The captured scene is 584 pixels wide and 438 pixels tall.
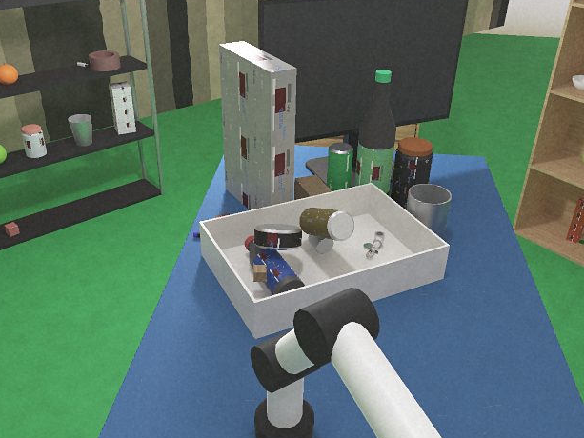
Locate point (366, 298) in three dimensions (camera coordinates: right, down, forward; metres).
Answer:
(0.076, 0.081, 0.614)

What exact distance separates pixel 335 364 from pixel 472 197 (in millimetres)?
907

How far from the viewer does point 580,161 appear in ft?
7.908

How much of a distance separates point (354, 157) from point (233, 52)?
43.1 centimetres

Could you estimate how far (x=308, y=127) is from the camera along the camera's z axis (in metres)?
1.361

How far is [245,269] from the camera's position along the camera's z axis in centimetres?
112.6

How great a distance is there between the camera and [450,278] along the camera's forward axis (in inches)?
44.09

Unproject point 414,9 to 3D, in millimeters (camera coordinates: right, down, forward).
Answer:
(269, -460, 1324)

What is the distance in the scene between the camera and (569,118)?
7.965 feet

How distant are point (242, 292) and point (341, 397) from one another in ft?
0.762

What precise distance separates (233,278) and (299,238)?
142mm

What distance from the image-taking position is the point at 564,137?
247.6 centimetres

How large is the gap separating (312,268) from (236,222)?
0.171 meters

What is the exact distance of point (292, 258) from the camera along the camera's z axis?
1.160 metres

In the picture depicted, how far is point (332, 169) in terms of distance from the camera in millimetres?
1293

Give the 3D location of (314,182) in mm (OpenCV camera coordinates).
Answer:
(50, -79, 1311)

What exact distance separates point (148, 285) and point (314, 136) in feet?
3.543

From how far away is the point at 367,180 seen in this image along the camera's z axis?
1281 mm
